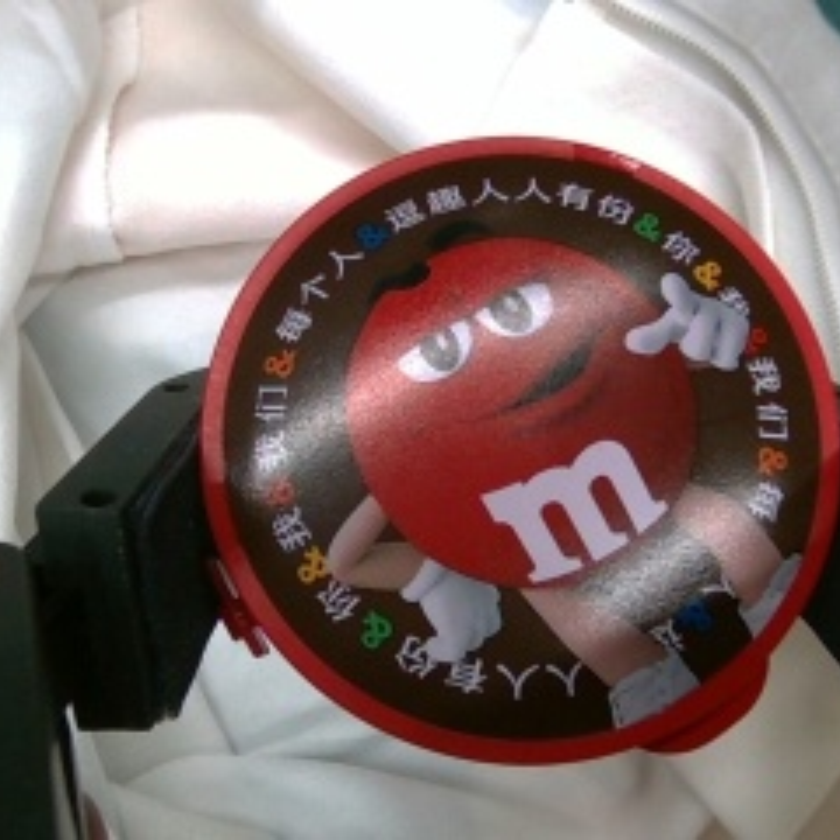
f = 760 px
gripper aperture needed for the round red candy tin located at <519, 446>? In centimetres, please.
Maybe 7.0 centimetres.
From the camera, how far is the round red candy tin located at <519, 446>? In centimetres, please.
Close to 8.3 centimetres.
